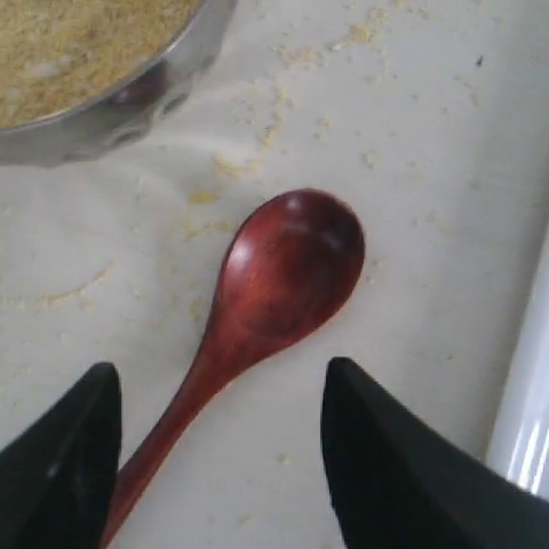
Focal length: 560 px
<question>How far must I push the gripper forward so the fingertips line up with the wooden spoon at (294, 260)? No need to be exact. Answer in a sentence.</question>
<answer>Along where the gripper points, the separation between its tips and the wooden spoon at (294, 260) is 7 centimeters.</answer>
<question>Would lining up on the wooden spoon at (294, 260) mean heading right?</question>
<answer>Yes.</answer>
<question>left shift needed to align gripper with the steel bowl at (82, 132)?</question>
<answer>Yes.</answer>
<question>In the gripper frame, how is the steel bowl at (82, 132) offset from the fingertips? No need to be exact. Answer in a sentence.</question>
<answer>Measured from the fingertips in the end effector's frame, the steel bowl at (82, 132) lies 4 centimeters to the left, 5 centimeters up and 6 centimeters forward.</answer>
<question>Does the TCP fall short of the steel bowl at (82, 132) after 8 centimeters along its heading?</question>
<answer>No.</answer>
